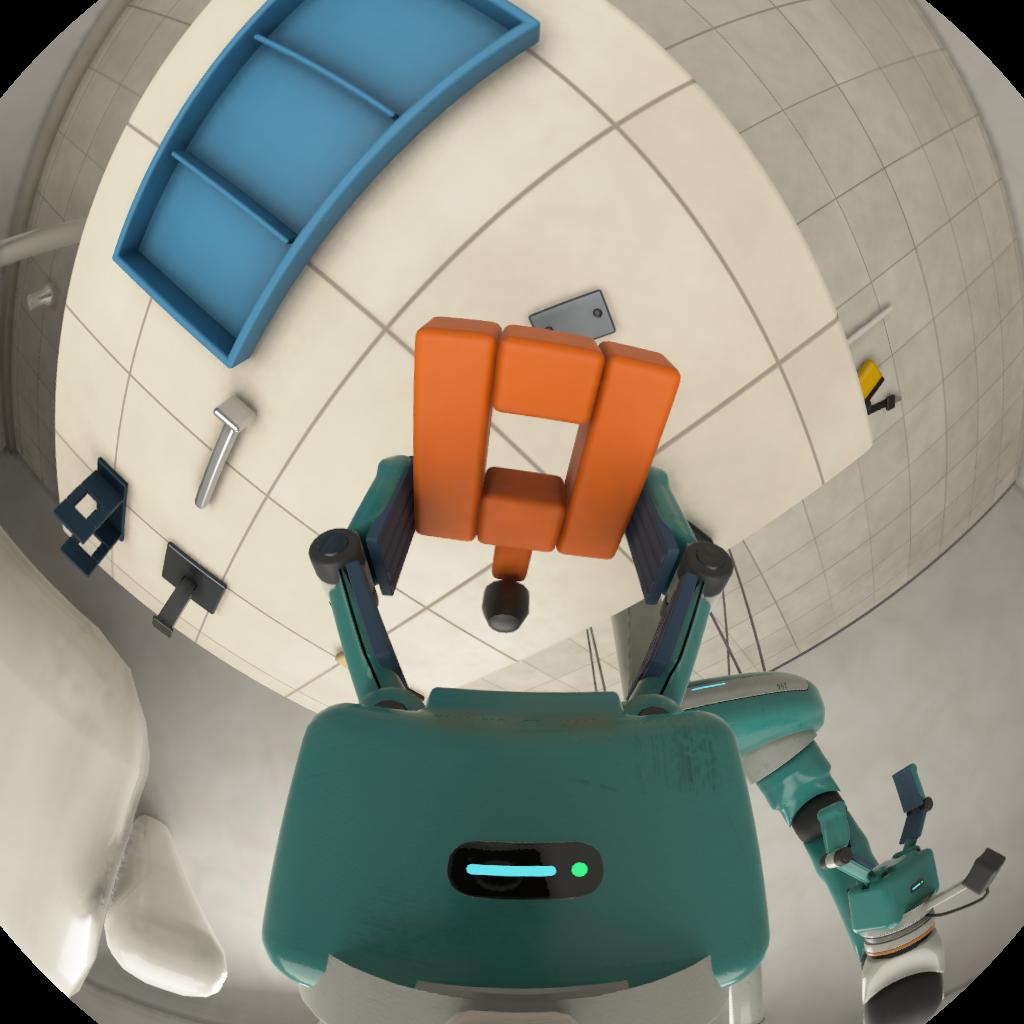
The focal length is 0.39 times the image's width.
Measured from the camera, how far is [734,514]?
1.056ft

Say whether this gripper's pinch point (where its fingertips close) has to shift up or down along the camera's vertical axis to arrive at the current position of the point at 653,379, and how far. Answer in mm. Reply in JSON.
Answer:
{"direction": "up", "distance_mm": 31}

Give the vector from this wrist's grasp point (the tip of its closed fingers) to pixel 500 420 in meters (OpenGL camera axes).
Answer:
(-0.012, 0.061, -0.140)

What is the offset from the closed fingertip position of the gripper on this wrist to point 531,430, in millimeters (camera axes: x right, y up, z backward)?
(10, 54, -145)

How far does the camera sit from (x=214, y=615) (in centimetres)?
45.9

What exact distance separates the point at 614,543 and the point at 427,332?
0.089 meters

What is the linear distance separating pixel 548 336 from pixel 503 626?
0.098 m

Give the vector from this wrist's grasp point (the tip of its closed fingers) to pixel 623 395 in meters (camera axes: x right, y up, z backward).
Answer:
(0.026, 0.027, 0.037)

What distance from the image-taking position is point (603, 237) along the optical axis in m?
0.196

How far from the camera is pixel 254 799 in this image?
62.62 inches

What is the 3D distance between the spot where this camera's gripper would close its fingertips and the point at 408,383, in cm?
16.8

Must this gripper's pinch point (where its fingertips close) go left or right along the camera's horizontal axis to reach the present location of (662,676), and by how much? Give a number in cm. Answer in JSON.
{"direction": "right", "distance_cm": 2.9}

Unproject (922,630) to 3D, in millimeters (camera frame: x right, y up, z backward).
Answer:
(2482, -716, -1391)

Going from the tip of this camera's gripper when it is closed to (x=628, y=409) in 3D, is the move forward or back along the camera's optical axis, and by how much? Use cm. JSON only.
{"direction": "back", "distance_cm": 3.5}

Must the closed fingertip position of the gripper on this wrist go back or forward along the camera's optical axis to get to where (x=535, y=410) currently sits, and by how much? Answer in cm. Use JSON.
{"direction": "back", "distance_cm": 3.2}

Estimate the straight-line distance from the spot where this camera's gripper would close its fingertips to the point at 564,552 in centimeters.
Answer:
2.3

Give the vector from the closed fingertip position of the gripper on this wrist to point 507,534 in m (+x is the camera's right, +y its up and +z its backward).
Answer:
(-0.005, -0.012, 0.004)

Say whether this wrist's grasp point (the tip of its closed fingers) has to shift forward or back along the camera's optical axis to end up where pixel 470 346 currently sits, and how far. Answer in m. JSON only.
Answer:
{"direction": "back", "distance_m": 0.043}

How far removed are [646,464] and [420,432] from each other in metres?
0.067

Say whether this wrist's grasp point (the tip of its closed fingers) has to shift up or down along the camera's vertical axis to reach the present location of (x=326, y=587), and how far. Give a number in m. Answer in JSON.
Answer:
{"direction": "down", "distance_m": 0.024}
